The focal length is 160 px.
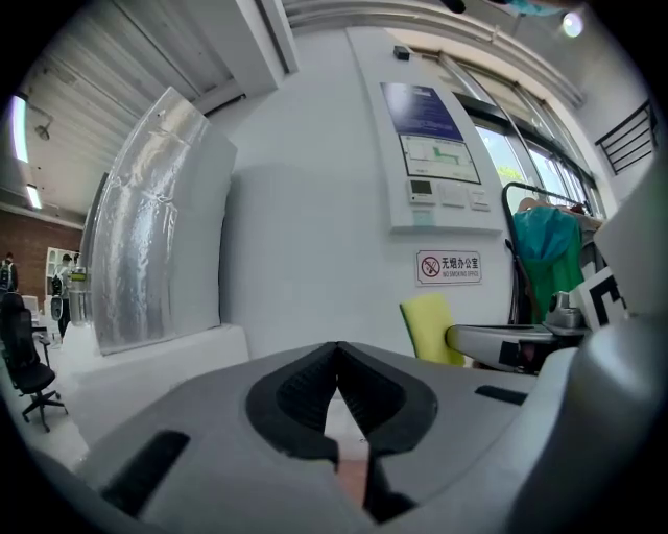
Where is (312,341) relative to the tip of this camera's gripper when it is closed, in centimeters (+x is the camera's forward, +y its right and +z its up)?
(35.7, -7.7, -18.6)

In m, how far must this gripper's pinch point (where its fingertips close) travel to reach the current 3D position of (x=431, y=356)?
0.099

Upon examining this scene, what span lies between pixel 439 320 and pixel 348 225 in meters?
0.414

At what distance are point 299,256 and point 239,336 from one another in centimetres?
33.3

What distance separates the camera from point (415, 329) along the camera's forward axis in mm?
139

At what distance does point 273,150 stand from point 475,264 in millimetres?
924

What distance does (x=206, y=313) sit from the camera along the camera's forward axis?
0.385 m

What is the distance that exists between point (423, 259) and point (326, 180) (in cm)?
43.3

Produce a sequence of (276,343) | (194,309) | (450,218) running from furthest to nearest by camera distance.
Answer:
1. (276,343)
2. (450,218)
3. (194,309)

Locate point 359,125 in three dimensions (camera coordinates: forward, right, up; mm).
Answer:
(552, 109, 617)

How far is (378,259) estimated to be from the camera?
48.3cm

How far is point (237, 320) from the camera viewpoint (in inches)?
19.65

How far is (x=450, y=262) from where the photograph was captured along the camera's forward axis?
450mm

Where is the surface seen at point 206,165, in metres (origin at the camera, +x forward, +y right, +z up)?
(0.368, -0.409, 0.322)

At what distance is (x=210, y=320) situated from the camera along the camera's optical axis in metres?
0.397

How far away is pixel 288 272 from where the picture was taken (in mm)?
506

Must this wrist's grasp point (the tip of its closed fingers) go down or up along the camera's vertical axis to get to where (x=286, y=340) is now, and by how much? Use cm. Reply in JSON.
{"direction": "down", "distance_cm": 19.1}

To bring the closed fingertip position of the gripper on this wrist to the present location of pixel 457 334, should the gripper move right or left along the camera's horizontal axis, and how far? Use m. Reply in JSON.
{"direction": "right", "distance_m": 0.117}

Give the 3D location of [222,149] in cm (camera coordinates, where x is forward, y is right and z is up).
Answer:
(42.4, -40.7, 42.5)

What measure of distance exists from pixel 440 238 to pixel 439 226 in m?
0.056

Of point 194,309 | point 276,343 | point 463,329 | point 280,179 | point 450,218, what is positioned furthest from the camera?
point 280,179

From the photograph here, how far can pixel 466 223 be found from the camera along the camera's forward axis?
0.411 metres

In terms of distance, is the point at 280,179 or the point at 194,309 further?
the point at 280,179

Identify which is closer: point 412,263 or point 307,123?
point 412,263

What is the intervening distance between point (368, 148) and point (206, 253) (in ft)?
2.270

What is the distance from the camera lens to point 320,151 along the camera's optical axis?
1.823 ft

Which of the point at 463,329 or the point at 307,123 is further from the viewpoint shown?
the point at 307,123
